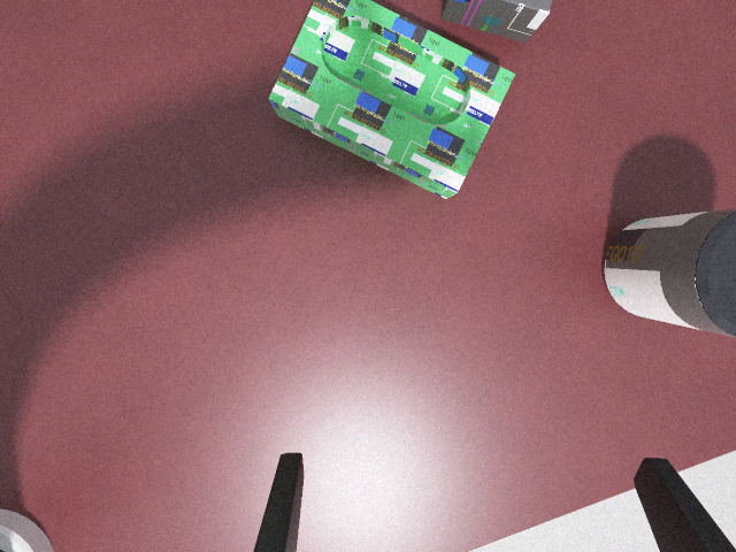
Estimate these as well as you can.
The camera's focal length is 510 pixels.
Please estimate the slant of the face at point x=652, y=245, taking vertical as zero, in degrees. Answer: 0 deg
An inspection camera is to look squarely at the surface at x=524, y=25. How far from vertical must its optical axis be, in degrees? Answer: 90 deg
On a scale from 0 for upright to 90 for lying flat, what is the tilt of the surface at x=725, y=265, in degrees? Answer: 90 deg
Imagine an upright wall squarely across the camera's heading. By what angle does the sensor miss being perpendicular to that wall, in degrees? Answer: 3 deg
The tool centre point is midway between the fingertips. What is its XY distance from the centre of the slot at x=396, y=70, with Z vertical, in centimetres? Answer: 17 cm
